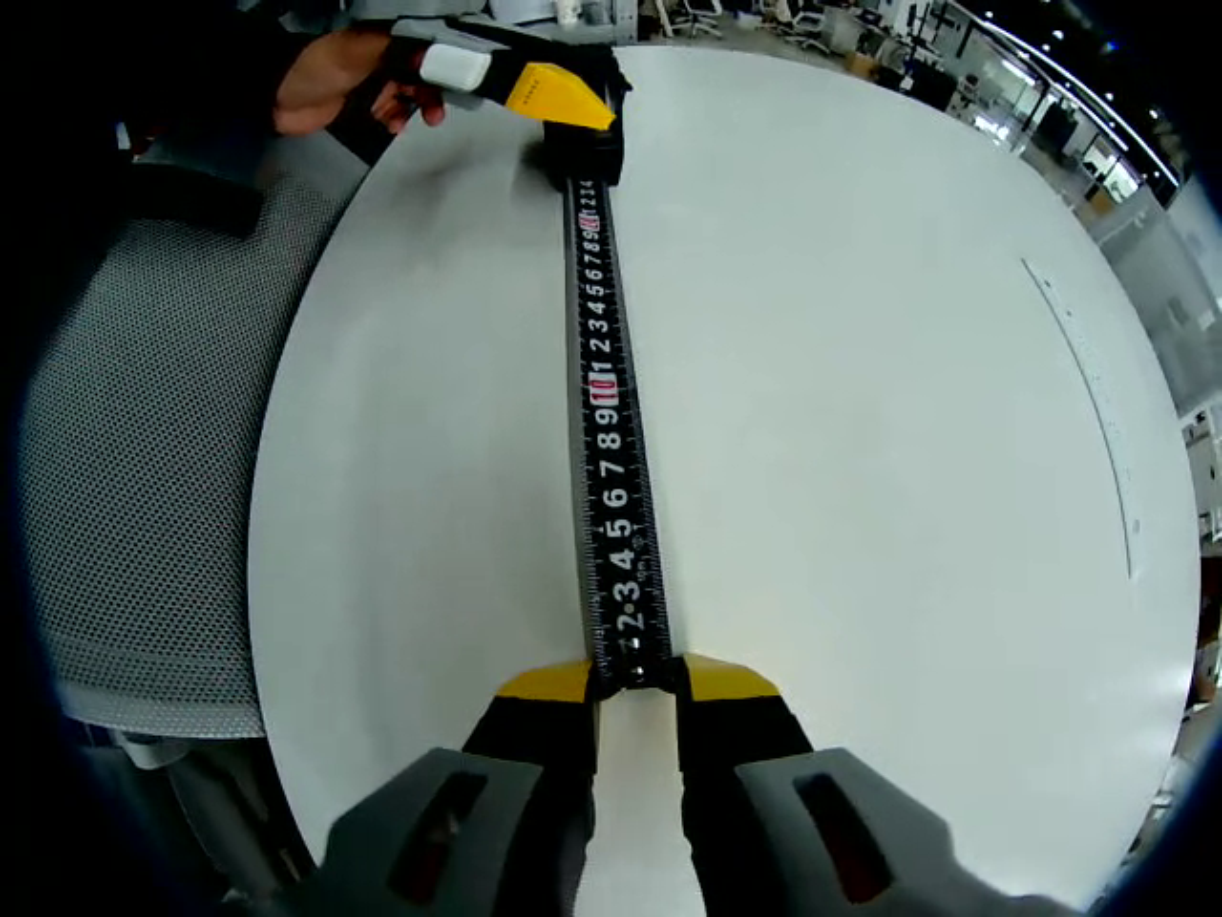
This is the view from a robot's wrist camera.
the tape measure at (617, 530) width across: 2.2 centimetres
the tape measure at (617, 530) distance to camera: 12.5 centimetres
